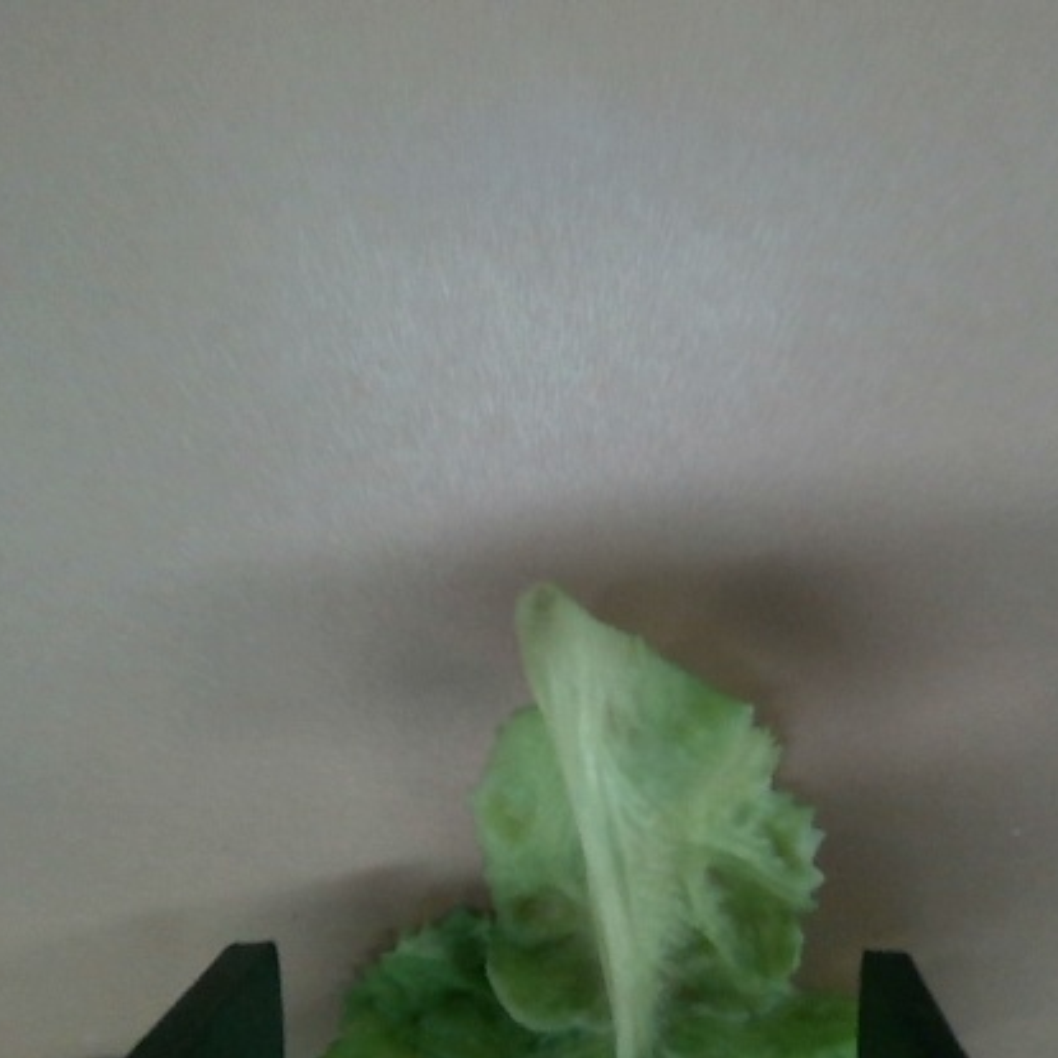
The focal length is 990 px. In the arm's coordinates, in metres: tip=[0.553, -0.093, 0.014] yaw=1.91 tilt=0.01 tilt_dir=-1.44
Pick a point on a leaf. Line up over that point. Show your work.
Leaf: pixel (625, 1008)
Going straight down, the gripper lands at: (583, 944)
Offset right in the picture ≈ 0.007 m
Offset up in the picture ≈ -0.006 m
Picture right, in the arm's axes = (cos(yaw), sin(yaw)) = (cos(1.91), sin(1.91)) = (-0.333, 0.943)
Picture up, in the arm's axes = (-sin(yaw), cos(yaw)) = (-0.943, -0.333)
Move = offset right * picture right + offset up * picture up = 0.007 * (-0.333, 0.943) + (-0.006) * (-0.943, -0.333) = (0.003, 0.009) m
New position = tip + move = (0.553, -0.093) + (0.003, 0.009) = (0.556, -0.084) m
Distance to move = sqrt(0.003^2 + 0.009^2) = 0.009 m
Lined up already (within 0.02 m)? 0.009 < 0.02, so yes
